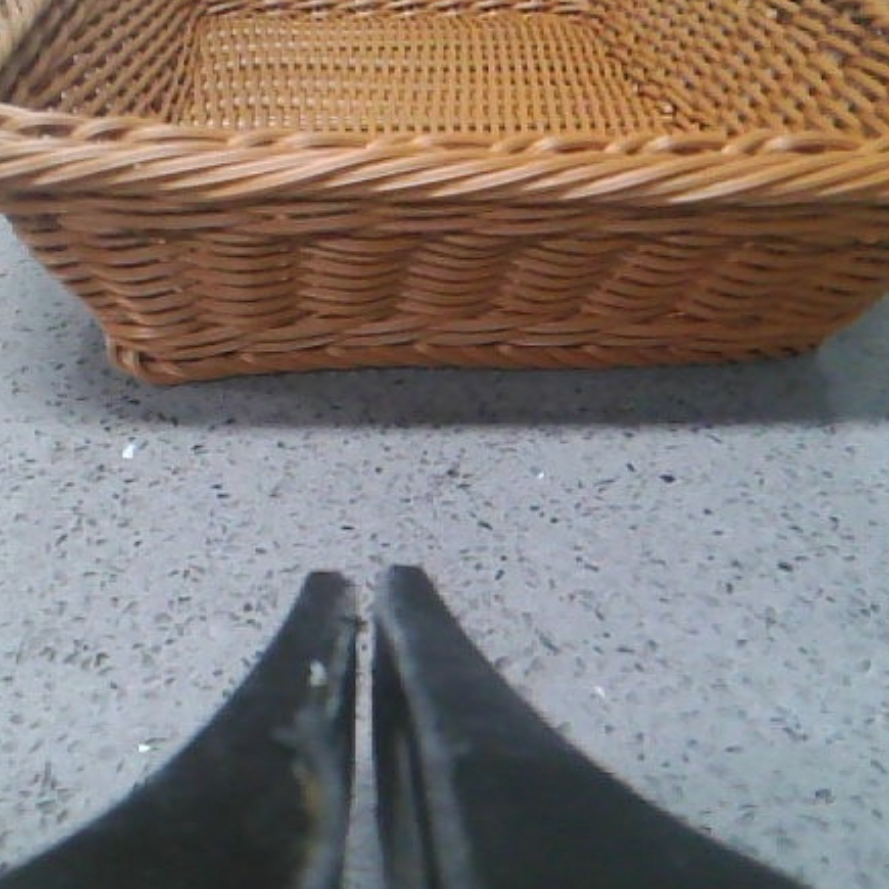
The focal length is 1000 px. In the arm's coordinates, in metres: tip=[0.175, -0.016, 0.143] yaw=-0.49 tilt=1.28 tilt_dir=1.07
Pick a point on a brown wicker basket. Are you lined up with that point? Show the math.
Brown wicker basket: at (485, 260)
Spot straight below the gripper: (341, 871)
Gap right in the image: about 0.026 m
Gap up in the image: about 0.107 m
Image right, in the arm's axes = (cos(yaw), sin(yaw)) = (cos(-0.49), sin(-0.49)) = (0.882, -0.471)
Image up, in the arm's axes = (-sin(yaw), cos(yaw)) = (0.471, 0.882)
Move = gap right * image right + gap up * image up = 0.026 * (0.882, -0.471) + 0.107 * (0.471, 0.882) = (0.073, 0.082) m
New position = tip + move = (0.175, -0.016) + (0.073, 0.082) = (0.248, 0.066) m
Distance to move = sqrt(0.073^2 + 0.082^2) = 0.110 m
Lined up (within 0.02 m)? 0.110 >= 0.02, so no
